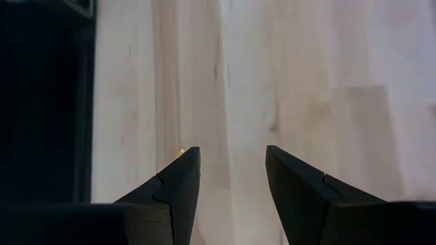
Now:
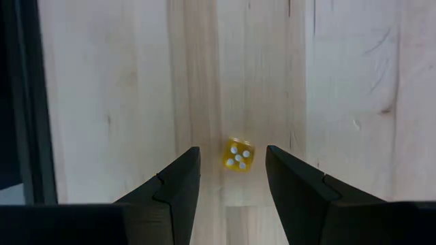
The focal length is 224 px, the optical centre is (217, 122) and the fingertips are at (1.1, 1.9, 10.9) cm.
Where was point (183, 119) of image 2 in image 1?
[160, 139]
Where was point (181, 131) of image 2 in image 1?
[160, 145]
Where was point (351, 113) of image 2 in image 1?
[253, 131]
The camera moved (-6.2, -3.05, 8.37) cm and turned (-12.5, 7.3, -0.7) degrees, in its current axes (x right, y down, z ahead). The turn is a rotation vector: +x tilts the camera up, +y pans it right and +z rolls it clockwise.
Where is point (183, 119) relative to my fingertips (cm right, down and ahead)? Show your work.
In image 1: (160, 139)
Lens distortion: small
Without the rotation = (160, 139) rotated by (12.5, -7.3, 0.7) degrees = (128, 89)
Parallax in x = 128 − 183 = -55 px
Pixels from centre = 128 − 217 = -89 px
Depth = (focal length × move right − pixels from centre × move ahead) / parallax = (224 × (-6.2) − (-89) × 8.37) / (-55) = (-1388.8 − (-744.93)) / (-55) = -643.87 / (-55) = 11.7 cm
Right of the camera = (x − centre x) × depth / focal length = (183 − 217) × 11.7 / 224 = -1.8 cm
Down from the camera = (y − centre y) × depth / focal length = (119 − 122) × 11.7 / 224 = -0.2 cm
Offset = (right, down, depth) − fingertips = (-1.8, -0.2, 11.7) − (1.1, 1.9, 10.9) = (-2.9, -2.1, 0.8) cm
Between the fingers? maybe
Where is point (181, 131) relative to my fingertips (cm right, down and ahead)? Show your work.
In image 1: (160, 145)
Lens distortion: small
Without the rotation = (160, 145) rotated by (12.5, -7.3, 0.7) degrees = (128, 95)
Parallax in x = 128 − 181 = -53 px
Pixels from centre = 128 − 217 = -89 px
Depth = (focal length × move right − pixels from centre × move ahead) / parallax = (224 × (-6.2) − (-89) × 8.37) / (-53) = (-1388.8 − (-744.93)) / (-53) = -643.87 / (-53) = 12.1 cm
Right of the camera = (x − centre x) × depth / focal length = (181 − 217) × 12.1 / 224 = -1.9 cm
Down from the camera = (y − centre y) × depth / focal length = (131 − 122) × 12.1 / 224 = 0.5 cm
Offset = (right, down, depth) − fingertips = (-1.9, 0.5, 12.1) − (1.1, 1.9, 10.9) = (-3.0, -1.4, 1.2) cm
Between the fingers? no
